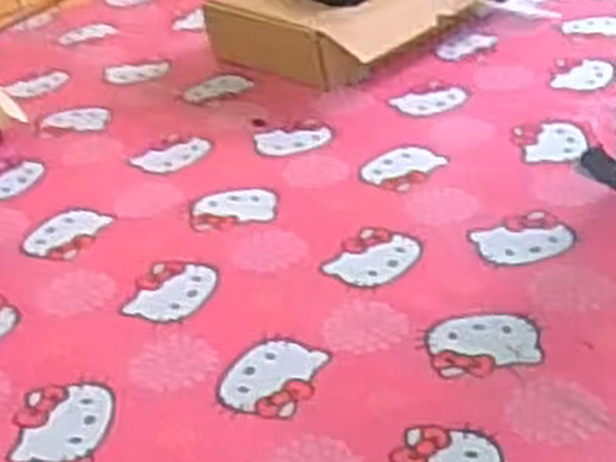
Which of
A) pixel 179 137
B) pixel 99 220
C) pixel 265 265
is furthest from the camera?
pixel 179 137

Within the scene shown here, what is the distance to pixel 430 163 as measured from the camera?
1.02 m

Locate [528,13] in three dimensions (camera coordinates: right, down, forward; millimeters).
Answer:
(271, -269, 1309)

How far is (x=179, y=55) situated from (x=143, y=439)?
0.73 m

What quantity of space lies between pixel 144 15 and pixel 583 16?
625 millimetres

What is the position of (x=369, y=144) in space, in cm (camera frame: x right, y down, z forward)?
(6.2, -8.7, 107.8)

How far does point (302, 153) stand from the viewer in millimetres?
1087

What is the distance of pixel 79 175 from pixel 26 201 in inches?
2.73

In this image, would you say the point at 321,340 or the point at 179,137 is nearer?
the point at 321,340

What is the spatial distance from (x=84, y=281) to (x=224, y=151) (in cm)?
23.6

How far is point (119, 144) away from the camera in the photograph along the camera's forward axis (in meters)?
1.18

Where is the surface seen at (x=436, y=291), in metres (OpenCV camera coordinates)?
(0.101, 0.047, 0.843)

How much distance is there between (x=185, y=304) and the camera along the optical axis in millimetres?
890

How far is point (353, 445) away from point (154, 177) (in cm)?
46.7

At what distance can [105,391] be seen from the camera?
809mm

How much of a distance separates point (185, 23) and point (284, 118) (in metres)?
0.38

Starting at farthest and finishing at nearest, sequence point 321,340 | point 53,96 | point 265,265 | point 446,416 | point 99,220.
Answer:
1. point 53,96
2. point 99,220
3. point 265,265
4. point 321,340
5. point 446,416

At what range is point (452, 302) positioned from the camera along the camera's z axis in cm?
82.6

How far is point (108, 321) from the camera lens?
88.7cm

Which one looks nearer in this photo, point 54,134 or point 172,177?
point 172,177

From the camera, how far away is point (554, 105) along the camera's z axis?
43.06 inches

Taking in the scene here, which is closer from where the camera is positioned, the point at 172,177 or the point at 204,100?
the point at 172,177
